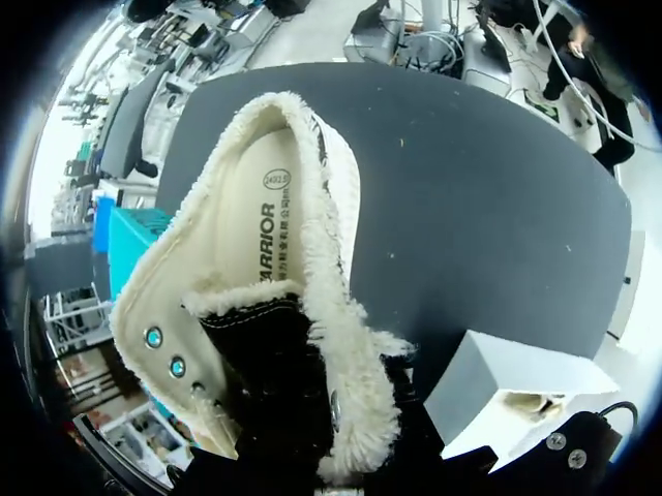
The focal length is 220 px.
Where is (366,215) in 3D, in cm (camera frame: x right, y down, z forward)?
(4.0, -5.3, 29.4)

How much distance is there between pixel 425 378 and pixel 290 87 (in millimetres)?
556

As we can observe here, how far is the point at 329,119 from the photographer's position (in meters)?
0.295

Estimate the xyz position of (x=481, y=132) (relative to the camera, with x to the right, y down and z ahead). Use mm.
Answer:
(211, -177, 231)

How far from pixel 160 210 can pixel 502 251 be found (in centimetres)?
74.4

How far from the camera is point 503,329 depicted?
245 millimetres

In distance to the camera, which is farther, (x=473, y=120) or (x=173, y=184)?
(x=173, y=184)

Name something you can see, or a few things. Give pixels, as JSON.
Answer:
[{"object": "pale insole", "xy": [264, 221]}, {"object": "black tongue", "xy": [264, 352]}]

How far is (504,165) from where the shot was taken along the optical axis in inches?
8.93

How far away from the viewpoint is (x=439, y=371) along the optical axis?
28.1 cm

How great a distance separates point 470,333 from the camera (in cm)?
25.6

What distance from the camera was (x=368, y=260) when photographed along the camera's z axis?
0.300 meters

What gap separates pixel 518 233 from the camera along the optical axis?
0.230 meters

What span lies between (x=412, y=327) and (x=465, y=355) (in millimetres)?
92

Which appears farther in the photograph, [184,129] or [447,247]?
[184,129]

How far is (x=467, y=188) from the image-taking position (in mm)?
250

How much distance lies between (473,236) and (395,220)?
11.1 centimetres
